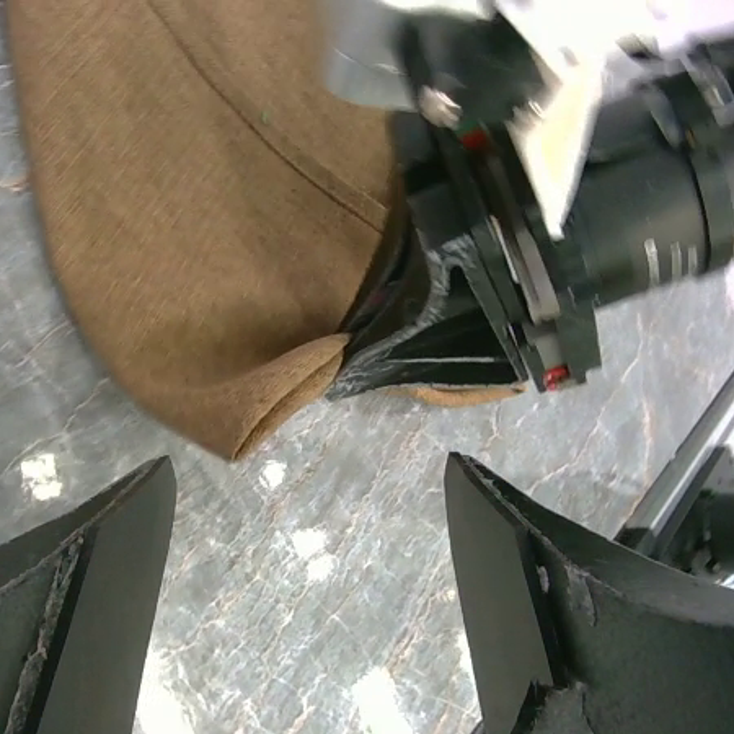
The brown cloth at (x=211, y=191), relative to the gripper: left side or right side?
Left
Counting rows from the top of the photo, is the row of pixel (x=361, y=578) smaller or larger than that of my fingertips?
Larger
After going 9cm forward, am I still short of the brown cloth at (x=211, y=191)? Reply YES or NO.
YES
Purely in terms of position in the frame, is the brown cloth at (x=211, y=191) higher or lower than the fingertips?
Higher
